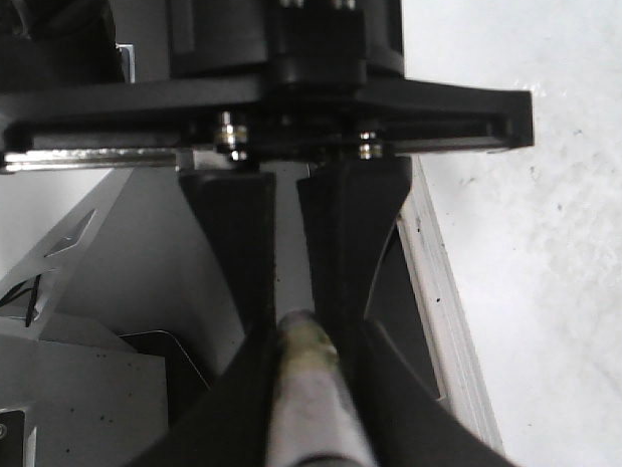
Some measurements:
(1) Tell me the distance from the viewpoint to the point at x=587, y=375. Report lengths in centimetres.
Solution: Close to 21.8 cm.
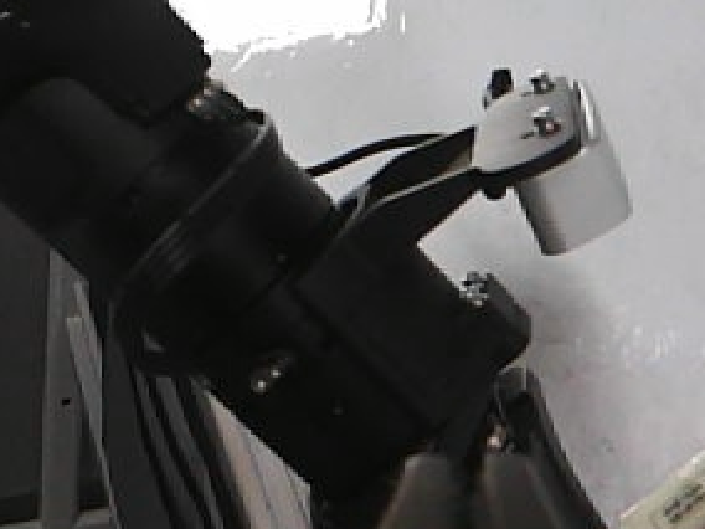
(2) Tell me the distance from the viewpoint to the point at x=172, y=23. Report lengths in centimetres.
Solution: Close to 28.3 cm.
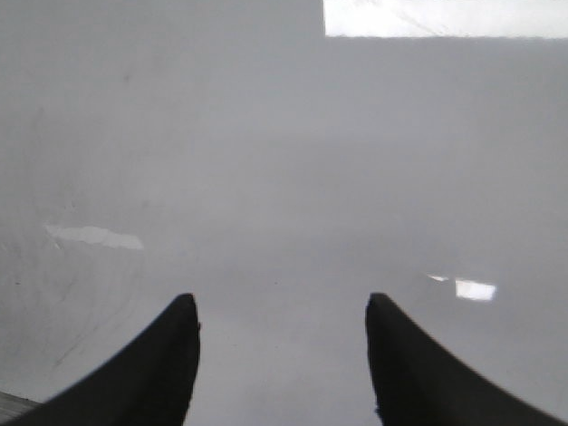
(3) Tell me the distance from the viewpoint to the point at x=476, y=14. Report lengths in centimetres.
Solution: Close to 22.7 cm.
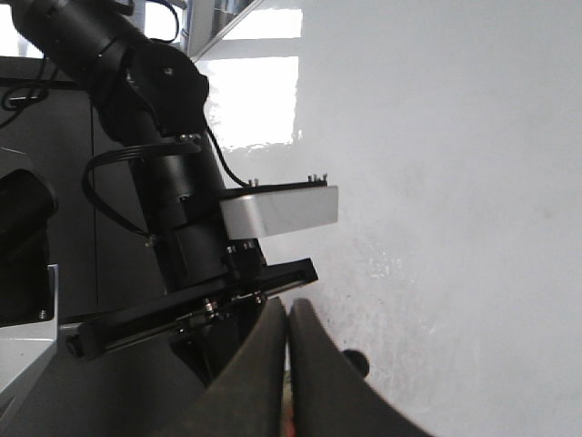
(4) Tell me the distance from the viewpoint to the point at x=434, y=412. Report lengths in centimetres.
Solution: Close to 30.0 cm.
